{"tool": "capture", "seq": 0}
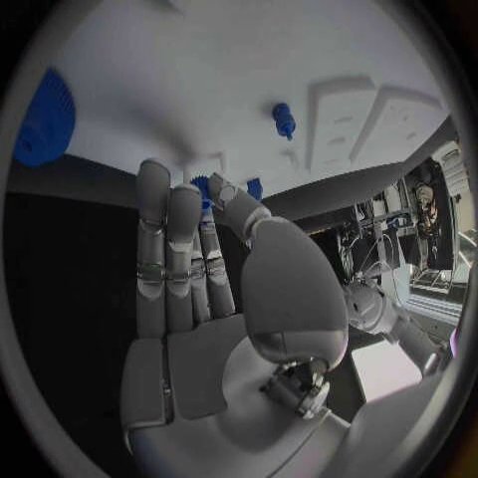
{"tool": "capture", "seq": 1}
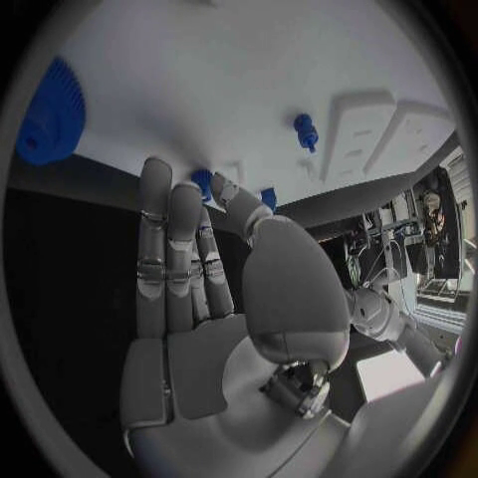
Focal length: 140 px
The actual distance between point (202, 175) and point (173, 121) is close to 5.1 centimeters.
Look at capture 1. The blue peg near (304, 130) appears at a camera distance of 7.0 centimeters.
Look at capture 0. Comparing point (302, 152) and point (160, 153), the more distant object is point (302, 152).
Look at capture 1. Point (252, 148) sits 10.0 centimeters from the camera.
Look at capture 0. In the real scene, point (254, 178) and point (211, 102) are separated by 11.5 centimeters, point to point.
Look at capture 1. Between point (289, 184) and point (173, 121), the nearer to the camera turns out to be point (173, 121).
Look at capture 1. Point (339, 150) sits 9.2 centimeters from the camera.
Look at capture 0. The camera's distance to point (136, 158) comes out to 9.0 centimeters.
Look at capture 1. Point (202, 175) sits 11.5 centimeters from the camera.
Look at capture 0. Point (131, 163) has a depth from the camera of 9.3 centimeters.
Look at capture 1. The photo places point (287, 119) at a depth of 7.4 centimeters.
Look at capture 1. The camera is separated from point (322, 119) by 7.0 centimeters.
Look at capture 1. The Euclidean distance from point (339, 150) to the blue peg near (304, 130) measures 5.5 centimeters.
